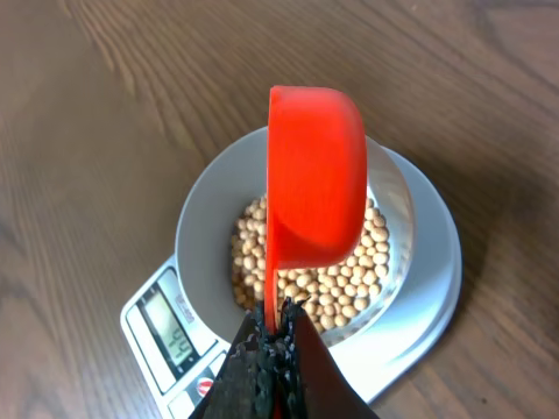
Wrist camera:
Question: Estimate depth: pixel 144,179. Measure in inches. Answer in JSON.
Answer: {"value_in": 13}

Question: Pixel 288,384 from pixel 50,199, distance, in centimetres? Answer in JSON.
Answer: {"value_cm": 39}

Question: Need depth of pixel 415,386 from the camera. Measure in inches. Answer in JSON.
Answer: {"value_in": 8}

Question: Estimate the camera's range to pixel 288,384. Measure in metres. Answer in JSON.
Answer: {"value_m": 0.07}

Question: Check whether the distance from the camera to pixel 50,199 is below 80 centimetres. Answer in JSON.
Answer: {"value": true}

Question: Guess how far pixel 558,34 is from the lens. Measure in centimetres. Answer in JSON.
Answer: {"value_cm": 26}

